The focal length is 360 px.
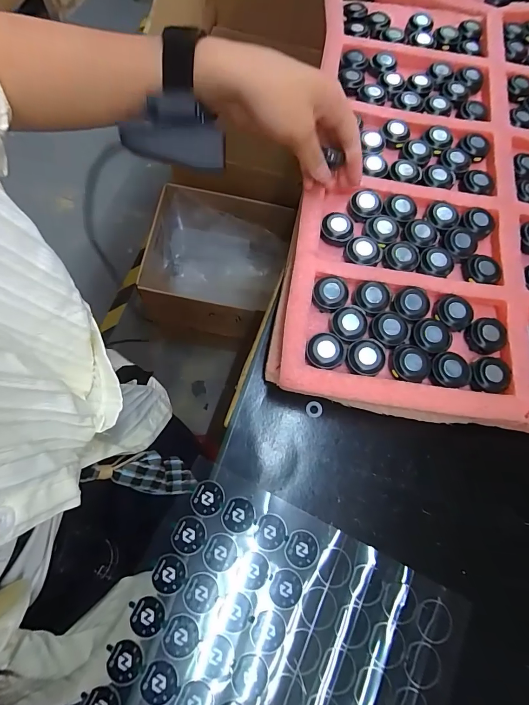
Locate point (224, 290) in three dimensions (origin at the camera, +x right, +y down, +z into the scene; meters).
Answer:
(-0.114, -0.176, 1.007)

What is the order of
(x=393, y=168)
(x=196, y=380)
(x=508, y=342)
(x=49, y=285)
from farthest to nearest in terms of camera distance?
(x=196, y=380)
(x=393, y=168)
(x=508, y=342)
(x=49, y=285)

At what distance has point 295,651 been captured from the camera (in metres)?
0.252

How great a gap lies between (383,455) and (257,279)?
0.769 m

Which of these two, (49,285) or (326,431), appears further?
(326,431)

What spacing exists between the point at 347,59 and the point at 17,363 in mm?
441

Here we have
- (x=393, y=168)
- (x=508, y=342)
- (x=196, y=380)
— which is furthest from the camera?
(x=196, y=380)

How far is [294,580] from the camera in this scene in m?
0.266

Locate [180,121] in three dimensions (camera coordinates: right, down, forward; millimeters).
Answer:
(-56, -152, 234)

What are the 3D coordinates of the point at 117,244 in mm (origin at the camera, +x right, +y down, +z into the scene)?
(-501, -370, 1209)

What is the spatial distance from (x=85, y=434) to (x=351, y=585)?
0.230 meters

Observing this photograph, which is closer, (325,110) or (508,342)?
(325,110)

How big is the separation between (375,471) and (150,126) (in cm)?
30.5

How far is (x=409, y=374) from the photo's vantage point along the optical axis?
27.2cm

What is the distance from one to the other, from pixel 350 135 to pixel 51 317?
0.864 ft

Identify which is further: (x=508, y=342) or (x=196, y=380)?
(x=196, y=380)

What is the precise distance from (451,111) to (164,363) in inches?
34.48

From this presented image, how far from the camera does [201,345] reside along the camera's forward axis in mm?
1063

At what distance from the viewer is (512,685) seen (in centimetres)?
25.4

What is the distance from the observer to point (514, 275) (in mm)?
308

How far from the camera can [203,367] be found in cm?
105.5

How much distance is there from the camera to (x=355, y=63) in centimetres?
38.2

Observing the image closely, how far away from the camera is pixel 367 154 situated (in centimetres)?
34.6
